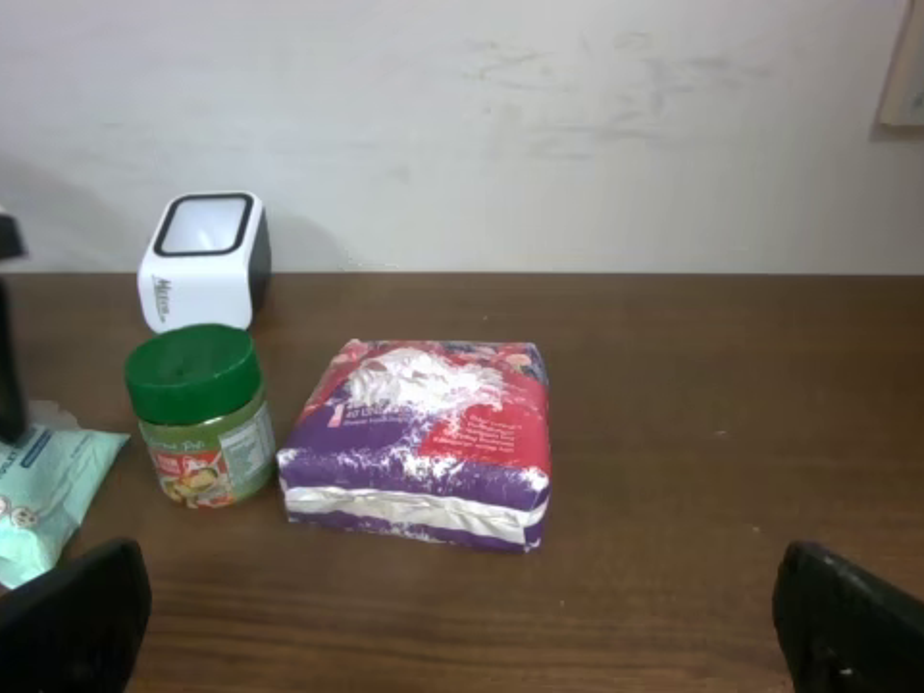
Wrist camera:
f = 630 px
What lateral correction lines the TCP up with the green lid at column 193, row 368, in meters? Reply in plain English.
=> The left-right offset of the green lid at column 193, row 368 with respect to the end effector is 0.132 m to the left.
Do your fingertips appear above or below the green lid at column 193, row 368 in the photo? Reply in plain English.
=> The fingertips appear below the green lid at column 193, row 368 in the photo.
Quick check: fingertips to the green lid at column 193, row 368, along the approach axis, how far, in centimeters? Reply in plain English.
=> The axial distance from the jaws to the green lid at column 193, row 368 is 20.5 cm.
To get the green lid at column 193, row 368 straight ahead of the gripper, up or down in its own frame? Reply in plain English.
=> In the tool frame, pointing straight at the green lid at column 193, row 368 requires the gripper to move down.
